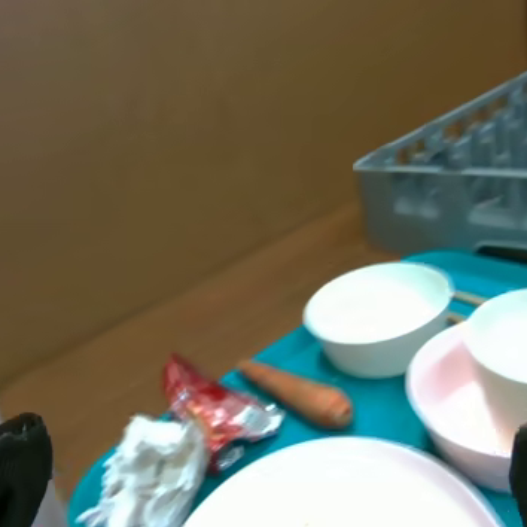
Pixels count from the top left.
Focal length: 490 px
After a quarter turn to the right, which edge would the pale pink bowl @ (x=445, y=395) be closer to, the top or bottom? Bottom.
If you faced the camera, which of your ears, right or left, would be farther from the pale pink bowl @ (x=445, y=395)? Right.
